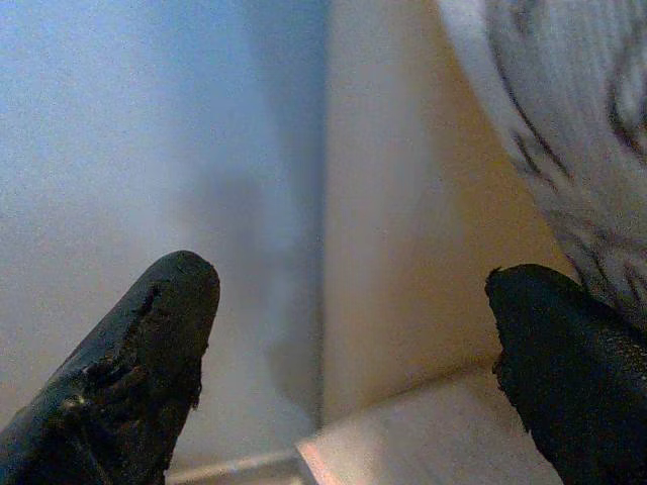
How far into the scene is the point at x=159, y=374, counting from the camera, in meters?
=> 0.069
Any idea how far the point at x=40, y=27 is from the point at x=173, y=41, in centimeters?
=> 6.3
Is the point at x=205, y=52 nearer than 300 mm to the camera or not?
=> yep
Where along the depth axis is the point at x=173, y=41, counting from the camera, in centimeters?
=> 22.8
